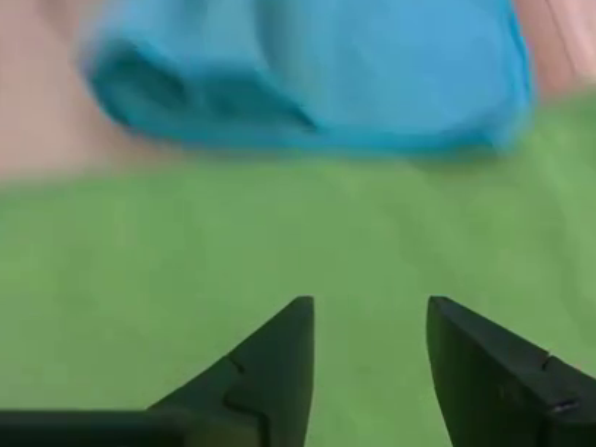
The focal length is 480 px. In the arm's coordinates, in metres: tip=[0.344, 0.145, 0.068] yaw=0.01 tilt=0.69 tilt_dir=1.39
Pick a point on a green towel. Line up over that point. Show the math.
Green towel: pixel (56, 295)
Spot straight below the gripper: (321, 342)
Error right in the image ≈ -0.101 m
Error up in the image ≈ 0.015 m
Image right, in the arm's axes = (cos(yaw), sin(yaw)) = (cos(0.01), sin(0.01)) = (1.000, 0.010)
Image up, in the arm's axes = (-sin(yaw), cos(yaw)) = (-0.010, 1.000)
Move = error right × image right + error up × image up = -0.101 × (1.000, 0.010) + 0.015 × (-0.010, 1.000) = (-0.101, 0.014) m
New position = tip + move = (0.344, 0.145) + (-0.101, 0.014) = (0.243, 0.159) m
Distance to move = √((-0.101)² + 0.014²) = 0.102 m
Already lined up (within 0.02 m)? 0.102 ≥ 0.02, so no
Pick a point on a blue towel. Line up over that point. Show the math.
Blue towel: pixel (342, 59)
Spot straight below the gripper: (321, 342)
Error right in the image ≈ 0.010 m
Error up in the image ≈ 0.137 m
Image right, in the arm's axes = (cos(yaw), sin(yaw)) = (cos(0.01), sin(0.01)) = (1.000, 0.010)
Image up, in the arm's axes = (-sin(yaw), cos(yaw)) = (-0.010, 1.000)
Move = error right × image right + error up × image up = 0.010 × (1.000, 0.010) + 0.137 × (-0.010, 1.000) = (0.009, 0.137) m
New position = tip + move = (0.344, 0.145) + (0.009, 0.137) = (0.353, 0.282) m
Distance to move = √(0.009² + 0.137²) = 0.137 m
Already lined up (within 0.02 m)? 0.137 ≥ 0.02, so no
